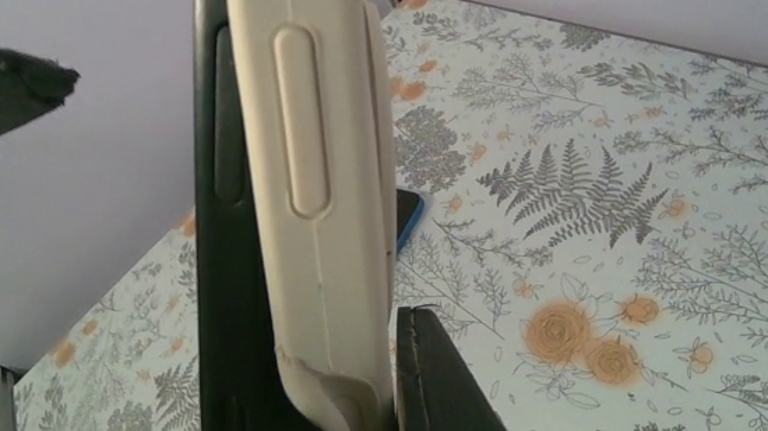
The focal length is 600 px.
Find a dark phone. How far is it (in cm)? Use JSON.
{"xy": [412, 198], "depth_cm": 55.1}
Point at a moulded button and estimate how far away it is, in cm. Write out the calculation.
Pixel: (293, 43)
Opposite edges: (292, 27), (312, 215)
Size in pixels = √((312 - 292)² + (215 - 27)²) = 189 px
True size ≈ 1.8 cm
Distance from the camera = focal length × true size / size in pixels = 600 × 1.8 / 189 = 5.7 cm
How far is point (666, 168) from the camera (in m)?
0.447
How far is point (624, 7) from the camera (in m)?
0.541
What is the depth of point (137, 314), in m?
0.670
